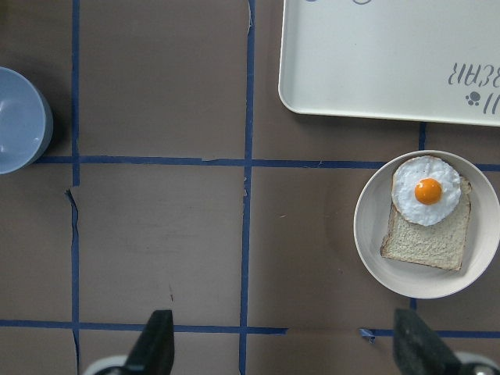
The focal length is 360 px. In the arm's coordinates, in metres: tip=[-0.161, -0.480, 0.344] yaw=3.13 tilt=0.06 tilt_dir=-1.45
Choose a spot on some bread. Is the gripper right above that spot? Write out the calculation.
Bread: pixel (436, 245)
Where the gripper would land: (263, 217)
Error right in the image ≈ 0.234 m
Error up in the image ≈ -0.039 m
Image right, in the arm's axes = (cos(yaw), sin(yaw)) = (cos(3.13), sin(3.13)) = (-1.000, 0.012)
Image up, in the arm's axes = (-sin(yaw), cos(yaw)) = (-0.012, -1.000)
Move = error right × image right + error up × image up = 0.234 × (-1.000, 0.012) + (-0.039) × (-0.012, -1.000) = (-0.234, 0.042) m
Target = tip + move = (-0.161, -0.480) + (-0.234, 0.042) = (-0.395, -0.438) m
Distance to move = √((-0.234)² + 0.042²) = 0.238 m
Lined up (within 0.02 m)? 0.238 ≥ 0.02, so no
